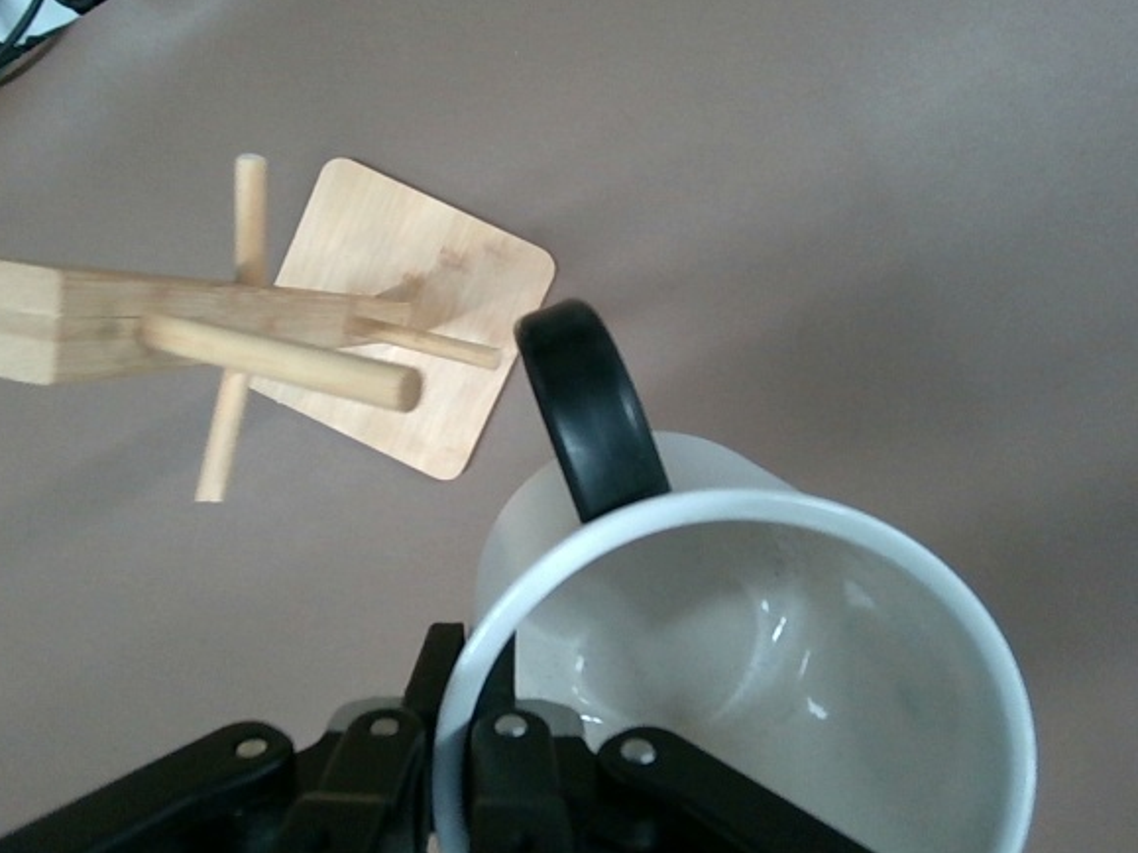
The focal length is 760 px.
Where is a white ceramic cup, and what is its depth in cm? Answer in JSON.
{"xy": [755, 618], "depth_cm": 18.3}
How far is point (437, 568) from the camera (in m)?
0.507
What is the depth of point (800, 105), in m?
0.456
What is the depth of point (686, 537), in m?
0.180
